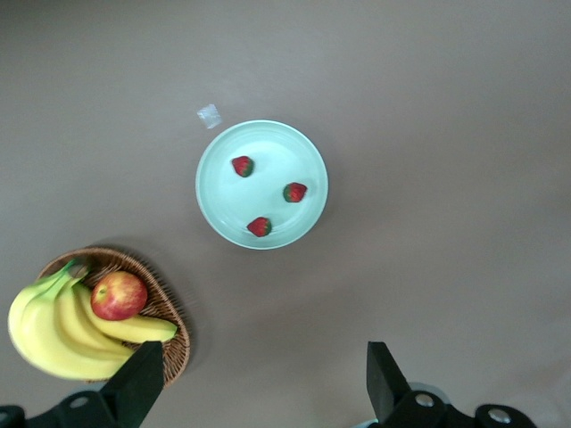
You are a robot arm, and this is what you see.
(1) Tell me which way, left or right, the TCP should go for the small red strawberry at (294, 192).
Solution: Right.
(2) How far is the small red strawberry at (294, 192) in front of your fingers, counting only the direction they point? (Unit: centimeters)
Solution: 36.8 centimeters.
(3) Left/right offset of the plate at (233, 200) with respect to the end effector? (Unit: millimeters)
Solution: Left 77 millimeters.
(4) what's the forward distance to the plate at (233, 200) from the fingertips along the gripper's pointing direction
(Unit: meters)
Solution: 0.388 meters.
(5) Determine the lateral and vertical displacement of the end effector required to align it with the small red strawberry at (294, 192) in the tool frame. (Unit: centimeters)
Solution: Right 2.0 centimeters, up 6.9 centimeters.
